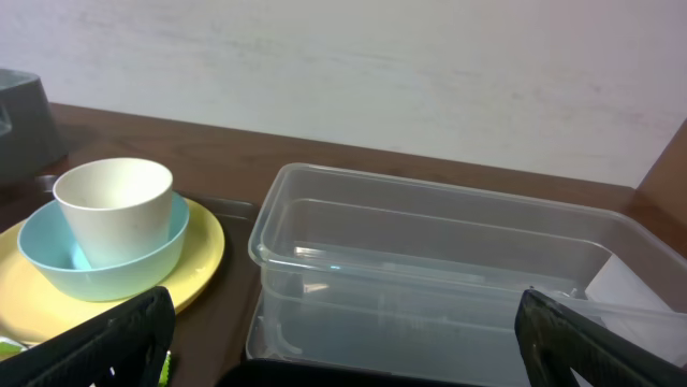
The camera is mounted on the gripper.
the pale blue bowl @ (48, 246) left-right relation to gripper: left
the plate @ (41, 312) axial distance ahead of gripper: 4.7 inches
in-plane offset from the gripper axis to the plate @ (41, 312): left: 8.6 inches, down: 4.5 inches
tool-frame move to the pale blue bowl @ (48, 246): left: 8.9 inches, down: 3.1 inches, forward: 6.0 inches
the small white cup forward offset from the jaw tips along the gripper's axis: 7.1 inches
